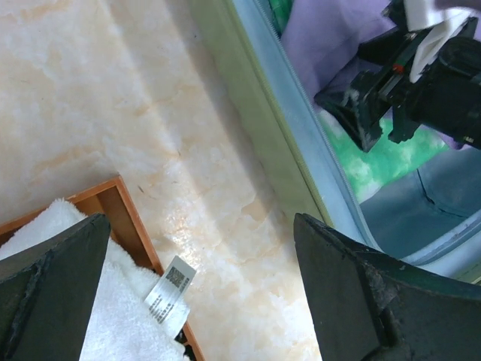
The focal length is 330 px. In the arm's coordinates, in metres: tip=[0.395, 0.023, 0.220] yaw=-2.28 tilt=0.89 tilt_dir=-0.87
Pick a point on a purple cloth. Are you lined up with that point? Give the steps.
Purple cloth: at (331, 24)
Spot straight below the gripper: (162, 199)
Gap right in the image ≈ 0.141 m
Gap up in the image ≈ 0.160 m
Image right, in the arm's axes = (cos(yaw), sin(yaw)) = (cos(-2.28), sin(-2.28)) = (-0.651, -0.759)
Image up, in the arm's axes = (-sin(yaw), cos(yaw)) = (0.759, -0.651)
Move = gap right × image right + gap up × image up = 0.141 × (-0.651, -0.759) + 0.160 × (0.759, -0.651) = (0.030, -0.211) m
Target = tip + move = (0.395, 0.023) + (0.030, -0.211) = (0.425, -0.188) m
Length of the move = √(0.030² + (-0.211)²) = 0.213 m
Lined up (within 0.02 m)? 0.213 ≥ 0.02, so no
